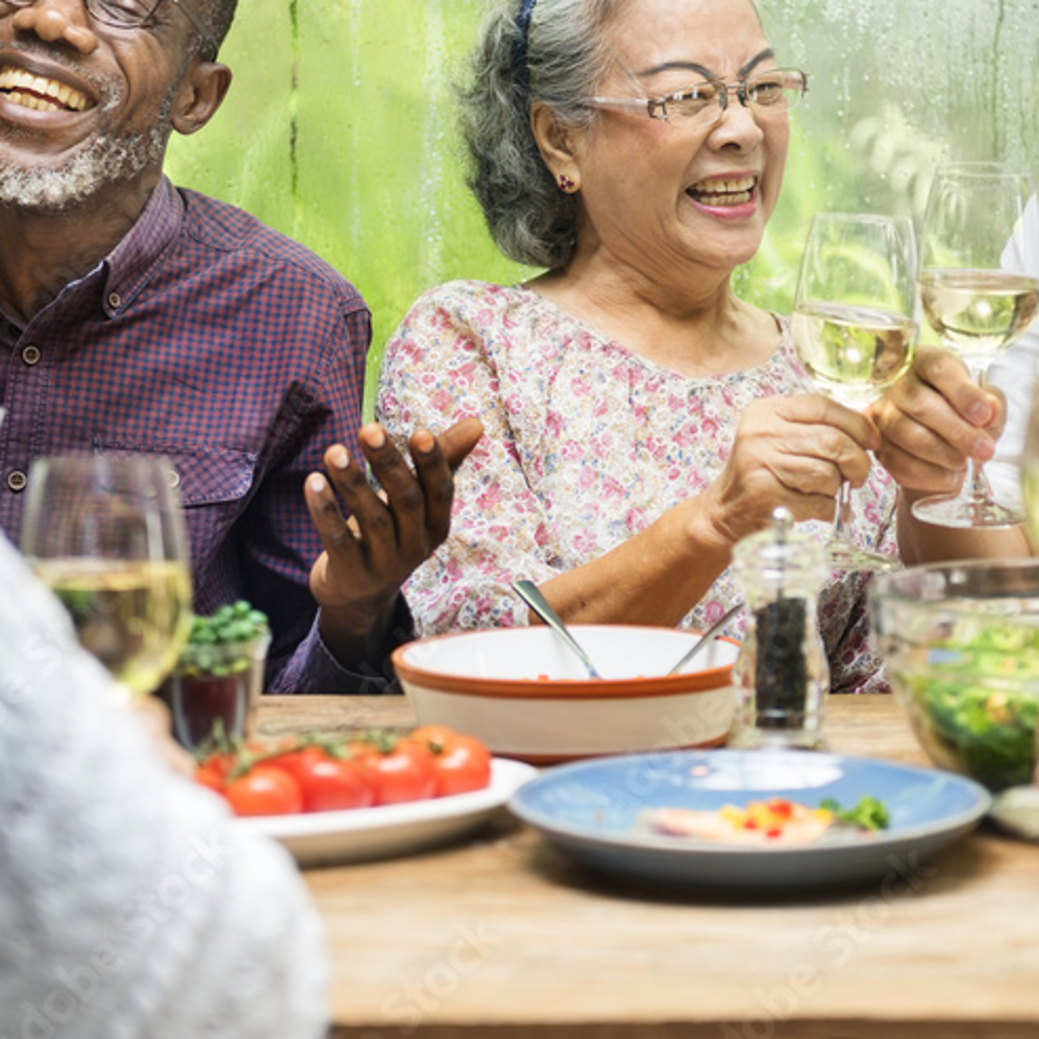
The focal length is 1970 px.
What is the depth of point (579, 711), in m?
1.476
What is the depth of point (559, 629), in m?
1.678
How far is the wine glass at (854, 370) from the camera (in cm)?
171.0
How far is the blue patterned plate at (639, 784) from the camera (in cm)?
127.8
